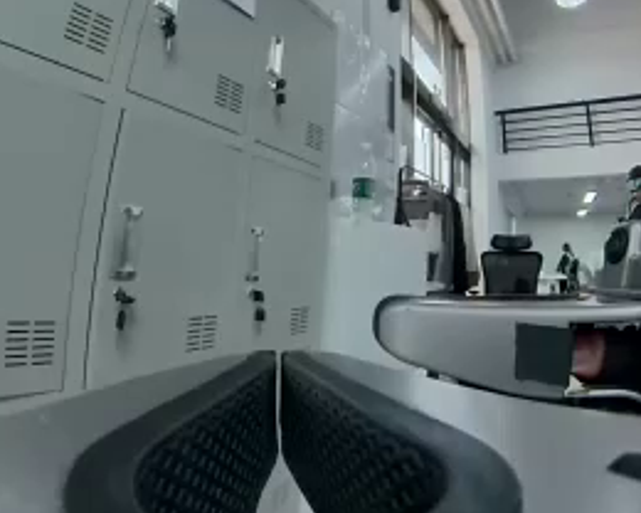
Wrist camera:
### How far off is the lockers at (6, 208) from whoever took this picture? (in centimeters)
Roughly 35.7 centimeters from the viewpoint.

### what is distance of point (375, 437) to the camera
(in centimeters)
Roughly 8.1 centimeters from the viewpoint.

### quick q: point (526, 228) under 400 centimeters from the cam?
no

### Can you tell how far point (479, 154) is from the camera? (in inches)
Roughly 212.4 inches from the viewpoint.

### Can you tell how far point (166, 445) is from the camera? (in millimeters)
It's roughly 69 millimeters from the lens.

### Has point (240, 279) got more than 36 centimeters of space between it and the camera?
yes

